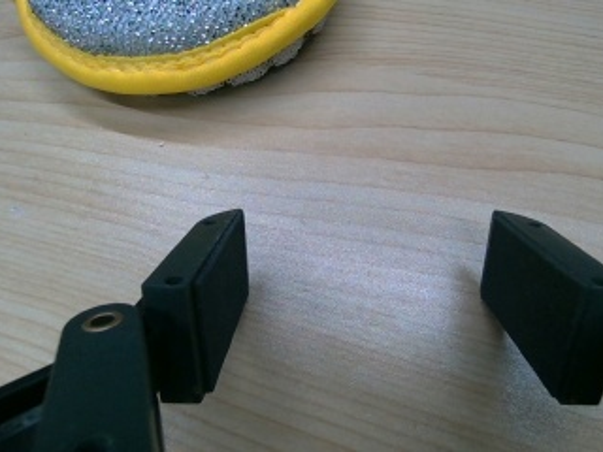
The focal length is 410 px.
What's the z-distance of the scrubber at column 170, row 36 from the camera in cm? A rough figure will do. Digits only.
Answer: 12
Not the pixel distance, the real one: how far is the scrubber at column 170, row 36 from the spot at column 575, row 249 in cm? A rough figure will do. Digits only.
Answer: 12
Quick one: depth of the spot at column 277, row 93 in cm? A rough figure will do. Digits only.
Answer: 14
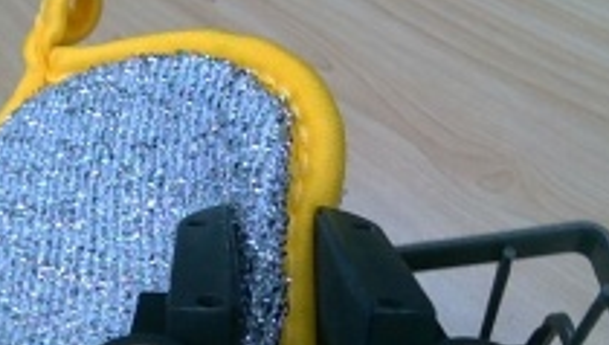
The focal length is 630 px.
What's the z-distance of the rack at column 540, row 253 from the camera in cm? A rough figure will do. Digits only.
Answer: 15
Not the pixel distance, the real one: how far is the rack at column 540, row 253 from the spot at column 363, row 166 in cm? A rough figure will do. Digits only.
Answer: 15
Quick one: depth of the spot at column 204, row 15 in cm? A rough figure will do. Digits only.
Answer: 38
